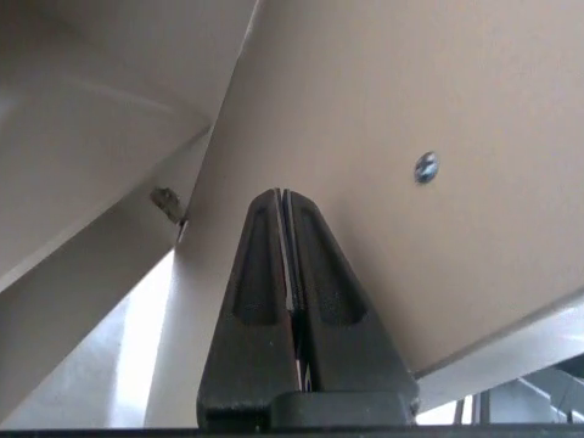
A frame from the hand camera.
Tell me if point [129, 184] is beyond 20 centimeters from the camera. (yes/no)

yes

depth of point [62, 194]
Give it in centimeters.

33.8 centimeters

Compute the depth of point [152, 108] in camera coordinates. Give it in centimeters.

45.6 centimeters

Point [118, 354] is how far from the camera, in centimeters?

64.7 centimeters

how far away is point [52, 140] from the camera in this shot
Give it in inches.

14.4 inches

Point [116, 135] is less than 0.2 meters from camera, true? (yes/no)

no

